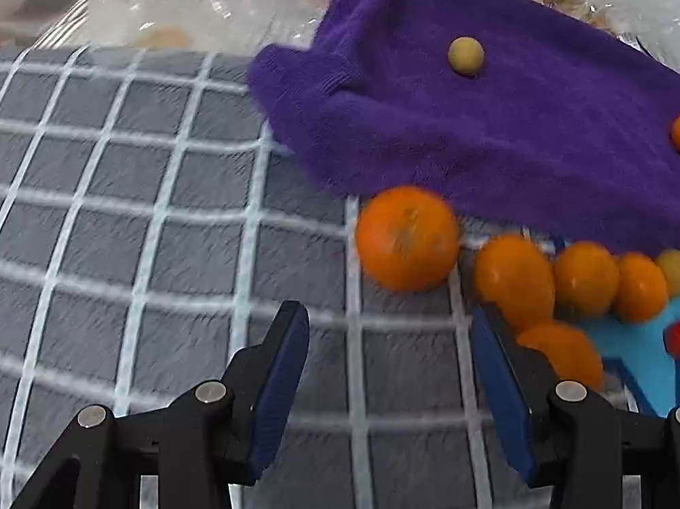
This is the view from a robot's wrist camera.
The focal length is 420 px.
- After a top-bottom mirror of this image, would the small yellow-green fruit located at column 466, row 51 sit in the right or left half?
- right
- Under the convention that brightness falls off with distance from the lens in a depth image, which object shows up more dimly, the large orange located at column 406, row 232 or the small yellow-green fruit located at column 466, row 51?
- the small yellow-green fruit
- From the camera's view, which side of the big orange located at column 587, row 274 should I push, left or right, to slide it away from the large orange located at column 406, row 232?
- left
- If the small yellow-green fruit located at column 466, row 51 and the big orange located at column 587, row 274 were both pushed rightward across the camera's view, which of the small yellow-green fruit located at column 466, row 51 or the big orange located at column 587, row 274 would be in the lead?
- the big orange
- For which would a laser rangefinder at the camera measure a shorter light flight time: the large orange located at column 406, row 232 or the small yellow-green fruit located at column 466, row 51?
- the large orange
